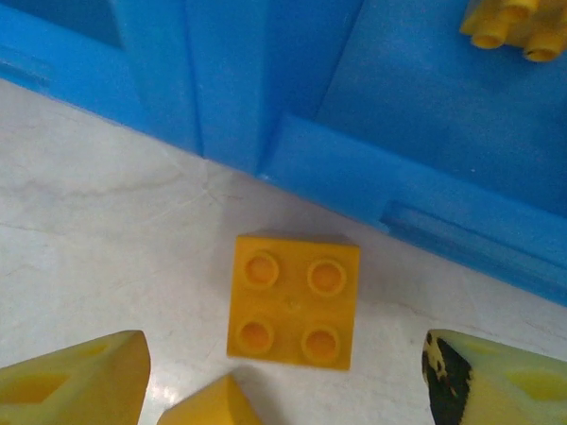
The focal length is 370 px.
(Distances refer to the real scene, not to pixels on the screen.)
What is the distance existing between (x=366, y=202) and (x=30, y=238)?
134 millimetres

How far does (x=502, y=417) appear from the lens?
6.2 cm

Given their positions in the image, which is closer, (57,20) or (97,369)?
(97,369)

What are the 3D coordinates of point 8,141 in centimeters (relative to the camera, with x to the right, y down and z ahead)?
(-10.8, -2.8, 14.2)

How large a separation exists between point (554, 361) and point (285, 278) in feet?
0.189

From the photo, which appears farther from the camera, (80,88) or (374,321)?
(374,321)

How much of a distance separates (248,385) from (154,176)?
0.083 metres

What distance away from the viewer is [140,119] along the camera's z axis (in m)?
0.077

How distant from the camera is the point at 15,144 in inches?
5.59

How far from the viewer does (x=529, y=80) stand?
0.396 feet

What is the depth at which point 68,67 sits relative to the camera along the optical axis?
0.079 m

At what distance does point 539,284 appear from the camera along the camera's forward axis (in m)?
0.092

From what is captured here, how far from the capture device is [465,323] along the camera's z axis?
12.5 cm

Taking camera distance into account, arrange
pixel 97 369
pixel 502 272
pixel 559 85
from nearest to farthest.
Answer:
1. pixel 97 369
2. pixel 502 272
3. pixel 559 85

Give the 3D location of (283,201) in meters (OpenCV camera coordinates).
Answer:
(0.000, -0.004, 0.131)

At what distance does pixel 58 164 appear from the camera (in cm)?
14.0

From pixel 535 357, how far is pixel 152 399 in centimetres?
12.4

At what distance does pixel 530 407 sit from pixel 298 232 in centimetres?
8.3

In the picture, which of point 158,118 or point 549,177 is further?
point 549,177

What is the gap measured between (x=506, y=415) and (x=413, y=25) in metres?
0.114

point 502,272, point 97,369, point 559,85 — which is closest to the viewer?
point 97,369

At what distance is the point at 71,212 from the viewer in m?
0.140

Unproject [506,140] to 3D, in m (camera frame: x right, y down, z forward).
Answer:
(0.074, -0.024, 0.122)
